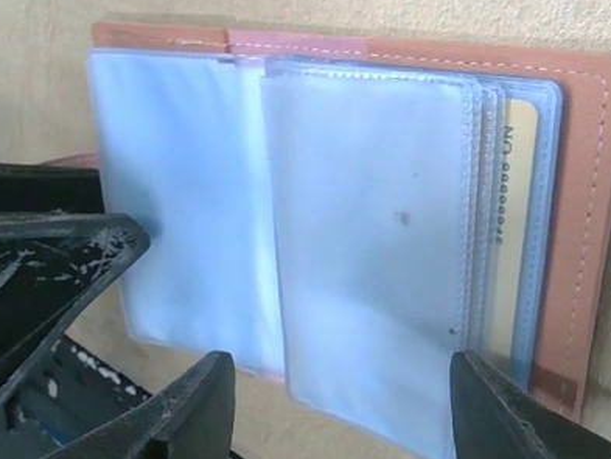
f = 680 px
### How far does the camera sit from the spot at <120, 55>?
About 196 mm

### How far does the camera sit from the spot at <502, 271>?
About 140 mm

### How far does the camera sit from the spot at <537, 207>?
About 133 mm

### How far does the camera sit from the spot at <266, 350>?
About 202 mm

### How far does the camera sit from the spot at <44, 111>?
About 255 mm

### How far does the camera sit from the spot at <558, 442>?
About 87 mm

